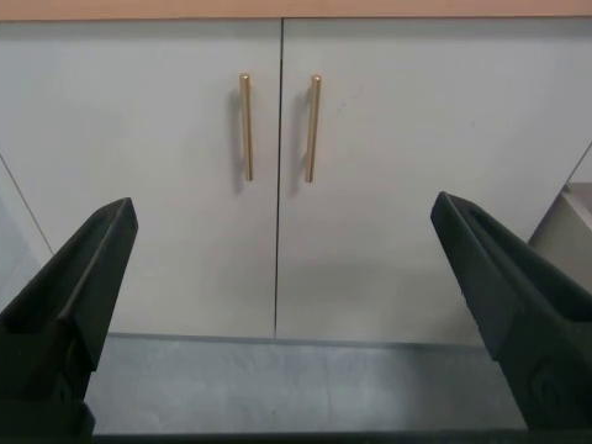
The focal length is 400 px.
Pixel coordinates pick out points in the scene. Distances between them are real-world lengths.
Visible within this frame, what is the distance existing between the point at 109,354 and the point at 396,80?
827mm

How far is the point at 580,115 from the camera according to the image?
1.641 feet

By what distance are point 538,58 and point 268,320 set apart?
59.6 cm

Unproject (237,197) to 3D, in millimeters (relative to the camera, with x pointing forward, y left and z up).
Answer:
(575, 85, 35)

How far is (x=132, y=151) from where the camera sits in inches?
20.19

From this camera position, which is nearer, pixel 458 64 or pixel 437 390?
pixel 458 64

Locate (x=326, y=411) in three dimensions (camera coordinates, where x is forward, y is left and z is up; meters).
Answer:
(0.859, -0.062, -0.402)

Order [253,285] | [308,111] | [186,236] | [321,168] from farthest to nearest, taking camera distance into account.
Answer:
[253,285], [186,236], [321,168], [308,111]

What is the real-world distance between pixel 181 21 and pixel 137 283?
1.547 feet

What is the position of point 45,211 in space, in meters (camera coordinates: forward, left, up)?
(0.585, 0.388, 0.017)

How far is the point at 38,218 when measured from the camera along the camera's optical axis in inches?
23.44

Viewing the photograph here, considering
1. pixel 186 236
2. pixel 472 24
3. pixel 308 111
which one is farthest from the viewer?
pixel 186 236

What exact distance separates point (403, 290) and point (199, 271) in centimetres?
36.3

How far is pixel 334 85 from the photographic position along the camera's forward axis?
0.461 metres

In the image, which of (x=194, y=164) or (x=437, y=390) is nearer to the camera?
(x=194, y=164)

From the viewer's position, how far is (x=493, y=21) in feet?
1.376

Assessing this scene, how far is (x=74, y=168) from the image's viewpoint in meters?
0.529

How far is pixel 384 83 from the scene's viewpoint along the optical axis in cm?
46.1

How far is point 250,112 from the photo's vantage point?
1.575 ft

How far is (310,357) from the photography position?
93.4 cm

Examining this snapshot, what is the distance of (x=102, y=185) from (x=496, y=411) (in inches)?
35.54

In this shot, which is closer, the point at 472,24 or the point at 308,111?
the point at 472,24

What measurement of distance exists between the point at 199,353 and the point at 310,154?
618 mm
